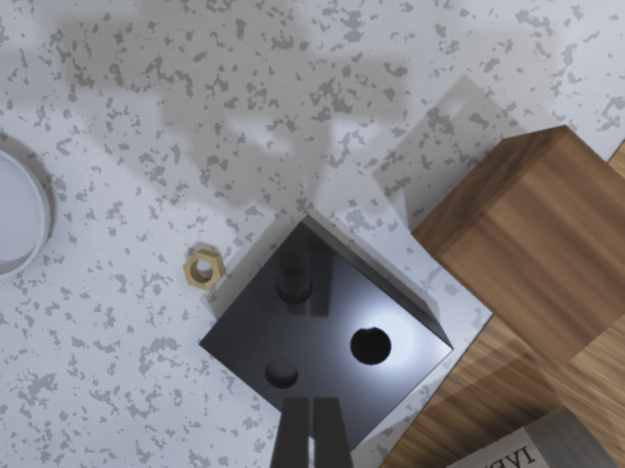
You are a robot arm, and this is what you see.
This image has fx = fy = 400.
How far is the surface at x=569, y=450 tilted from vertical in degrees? 13 deg
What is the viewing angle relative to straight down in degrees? 11 deg
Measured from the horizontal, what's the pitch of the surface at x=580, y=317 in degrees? 0 deg
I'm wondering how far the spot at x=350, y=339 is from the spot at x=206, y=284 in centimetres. 5.6cm
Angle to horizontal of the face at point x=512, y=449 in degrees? 83 deg
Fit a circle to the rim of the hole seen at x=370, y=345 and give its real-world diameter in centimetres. 1.3cm
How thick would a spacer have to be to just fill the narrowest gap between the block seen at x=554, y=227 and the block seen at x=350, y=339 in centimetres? 1.7cm
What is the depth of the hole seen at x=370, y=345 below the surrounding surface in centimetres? 1.5cm
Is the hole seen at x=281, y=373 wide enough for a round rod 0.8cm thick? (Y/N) Y
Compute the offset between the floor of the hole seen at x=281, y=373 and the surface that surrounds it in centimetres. 0.4cm
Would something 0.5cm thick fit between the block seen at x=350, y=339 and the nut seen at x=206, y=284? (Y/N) Y
